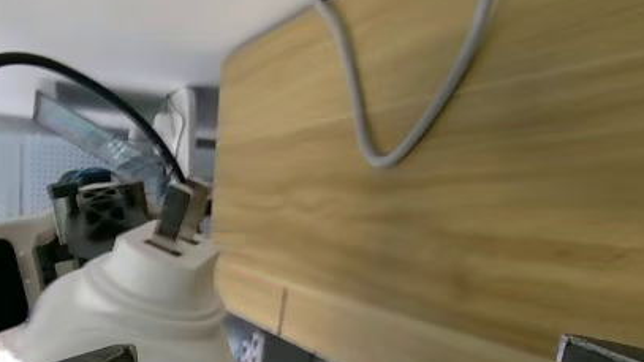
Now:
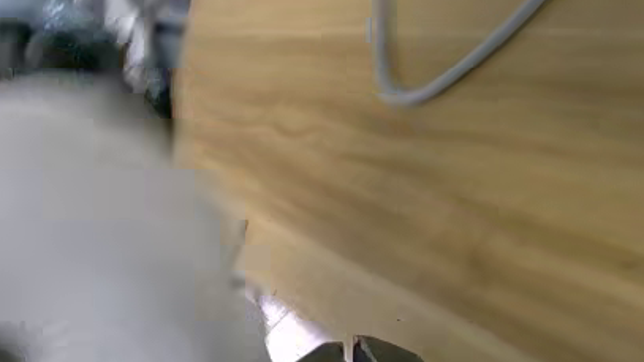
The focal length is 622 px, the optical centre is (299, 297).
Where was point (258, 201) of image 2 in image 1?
[292, 272]
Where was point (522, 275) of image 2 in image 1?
[495, 283]
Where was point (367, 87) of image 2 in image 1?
[358, 159]
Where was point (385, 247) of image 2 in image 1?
[392, 286]
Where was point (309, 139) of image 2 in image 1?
[322, 211]
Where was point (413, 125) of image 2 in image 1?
[396, 181]
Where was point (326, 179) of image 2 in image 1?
[340, 241]
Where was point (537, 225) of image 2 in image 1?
[497, 239]
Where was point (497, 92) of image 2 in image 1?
[450, 141]
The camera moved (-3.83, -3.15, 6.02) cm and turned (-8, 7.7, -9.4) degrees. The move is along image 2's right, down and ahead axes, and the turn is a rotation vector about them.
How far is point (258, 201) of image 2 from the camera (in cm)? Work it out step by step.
Same point in image 1: (292, 272)
Lens distortion: small
Corrected for the turn = (292, 272) rotated by (8, -7.7, 9.4) degrees = (219, 176)
Shift in x = 219 − 258 = -39 px
Pixels from centre = 219 − 299 = -80 px
Depth = (focal length × move right − pixels from centre × move ahead) / shift = (622 × (-3.83) − (-80) × 6.02) / (-39) = (-2382.26 − (-481.6)) / (-39) = -1900.66 / (-39) = 48.7 cm
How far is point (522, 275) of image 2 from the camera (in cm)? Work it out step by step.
Same point in image 1: (495, 283)
Lens distortion: small
Corrected for the turn = (495, 283) rotated by (8, -7.7, 9.4) degrees = (415, 222)
Shift in x = 415 − 522 = -107 px
Pixels from centre = 415 − 299 = 116 px
Depth = (focal length × move right − pixels from centre × move ahead) / shift = (622 × (-3.83) − 116 × 6.02) / (-107) = (-2382.26 − 698.32) / (-107) = -3080.58 / (-107) = 28.8 cm
